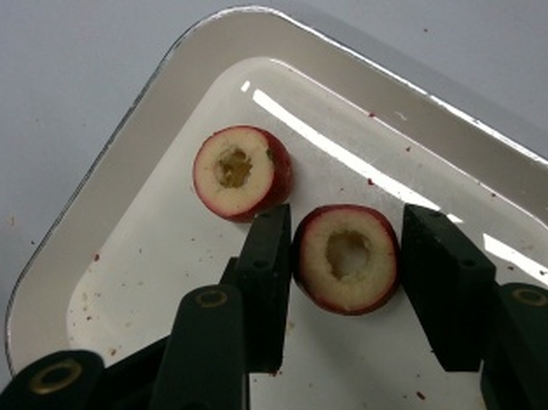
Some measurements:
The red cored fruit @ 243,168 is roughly 3 centimetres across.
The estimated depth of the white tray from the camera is 14 centimetres.
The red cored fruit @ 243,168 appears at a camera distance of 11 centimetres.
